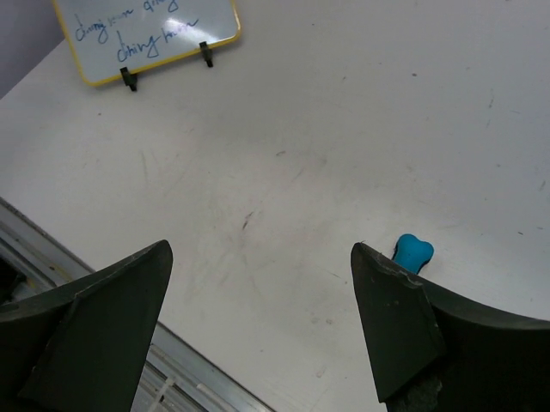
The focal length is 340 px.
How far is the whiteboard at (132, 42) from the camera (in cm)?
59.8
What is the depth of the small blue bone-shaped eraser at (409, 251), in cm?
34.9
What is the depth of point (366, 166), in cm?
44.6
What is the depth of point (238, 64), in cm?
57.8
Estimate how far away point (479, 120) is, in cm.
44.2
